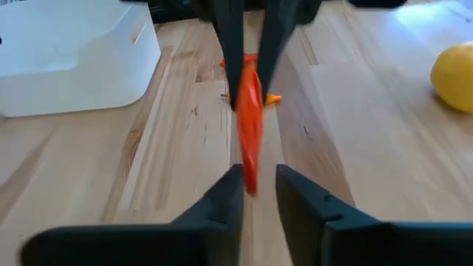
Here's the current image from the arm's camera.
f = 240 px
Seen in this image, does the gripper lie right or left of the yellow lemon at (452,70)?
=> Left
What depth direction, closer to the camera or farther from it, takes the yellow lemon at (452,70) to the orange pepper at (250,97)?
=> Closer
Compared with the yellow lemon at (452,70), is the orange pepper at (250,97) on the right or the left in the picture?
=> Left
